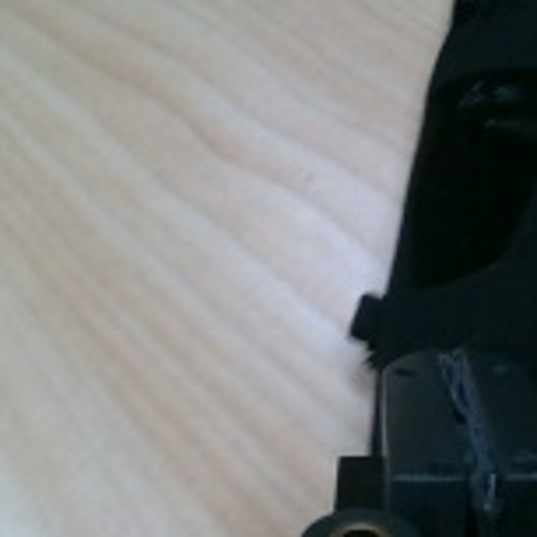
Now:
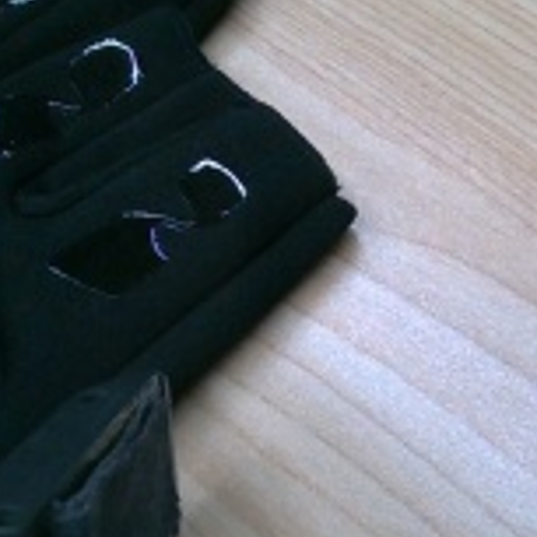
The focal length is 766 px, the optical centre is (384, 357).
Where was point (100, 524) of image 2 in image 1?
on the gripper
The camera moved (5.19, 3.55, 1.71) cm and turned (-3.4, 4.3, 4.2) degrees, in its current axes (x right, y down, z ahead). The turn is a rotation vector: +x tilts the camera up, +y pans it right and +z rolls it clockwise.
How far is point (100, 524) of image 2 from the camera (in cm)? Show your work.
Match in image 1: it moves with the camera, so can't triangulate
Depth: about 6.5 cm
